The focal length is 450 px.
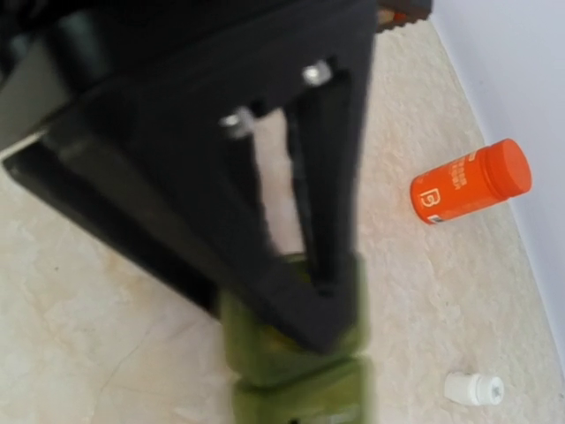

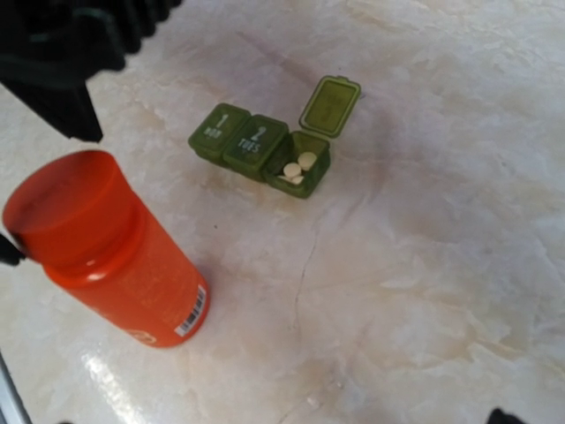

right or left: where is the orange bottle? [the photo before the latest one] right
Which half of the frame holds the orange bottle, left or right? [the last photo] left
